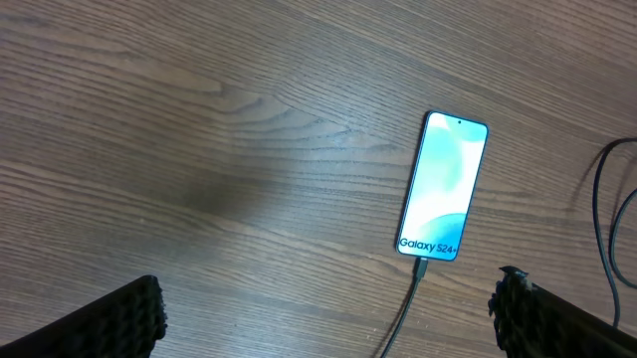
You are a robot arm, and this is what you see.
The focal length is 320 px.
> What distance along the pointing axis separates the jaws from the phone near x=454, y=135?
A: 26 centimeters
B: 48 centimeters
A
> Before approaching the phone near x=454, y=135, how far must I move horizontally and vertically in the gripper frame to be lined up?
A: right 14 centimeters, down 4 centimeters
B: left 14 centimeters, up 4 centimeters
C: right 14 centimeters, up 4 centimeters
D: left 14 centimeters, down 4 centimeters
A
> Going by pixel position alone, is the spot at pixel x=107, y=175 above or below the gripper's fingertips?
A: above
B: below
A
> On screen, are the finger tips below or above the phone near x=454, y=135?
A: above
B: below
B
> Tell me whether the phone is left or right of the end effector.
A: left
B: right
B
